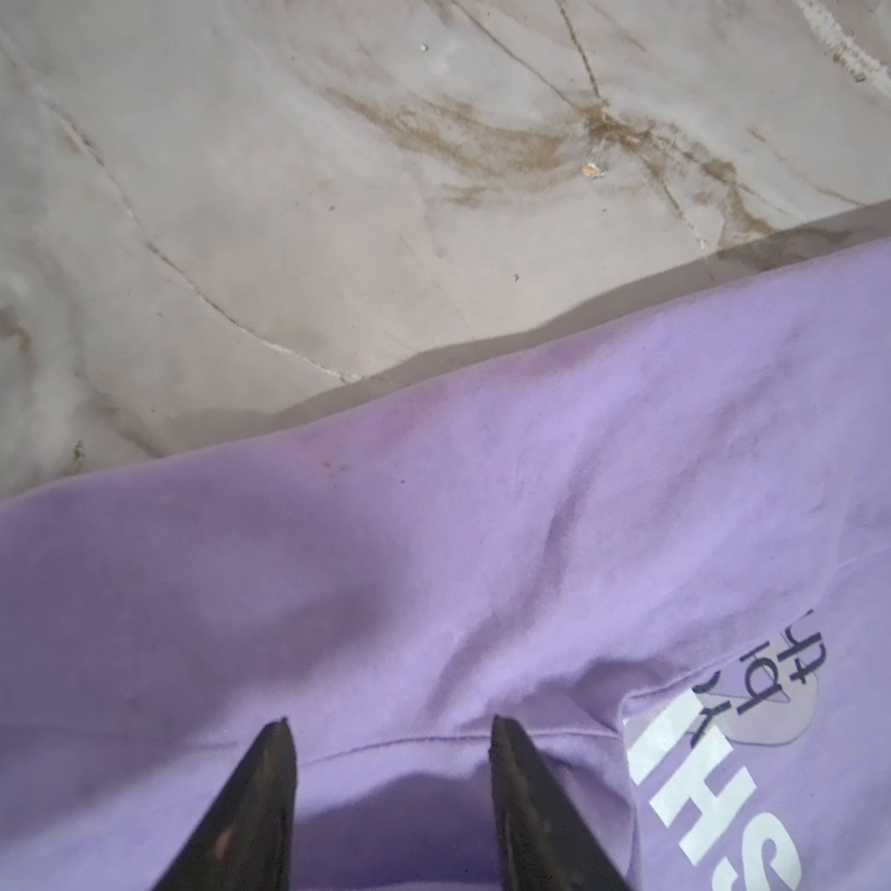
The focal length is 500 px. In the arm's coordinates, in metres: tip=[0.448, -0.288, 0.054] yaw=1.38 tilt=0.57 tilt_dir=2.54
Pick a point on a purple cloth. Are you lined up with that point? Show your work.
Purple cloth: pixel (561, 540)
Going straight down, the gripper lands at: (355, 682)
Offset right in the picture ~ 0.059 m
Offset up in the picture ~ 0.033 m
Picture right, in the arm's axes = (cos(yaw), sin(yaw)) = (cos(1.38), sin(1.38)) = (0.190, 0.982)
Picture up, in the arm's axes = (-sin(yaw), cos(yaw)) = (-0.982, 0.190)
Move = offset right * picture right + offset up * picture up = 0.059 * (0.190, 0.982) + 0.033 * (-0.982, 0.190) = (-0.021, 0.064) m
New position = tip + move = (0.448, -0.288) + (-0.021, 0.064) = (0.427, -0.224) m
Distance to move = sqrt((-0.021)**2 + 0.064**2) = 0.067 m
Lined up (within 0.02 m)? 0.067 >= 0.02, so no
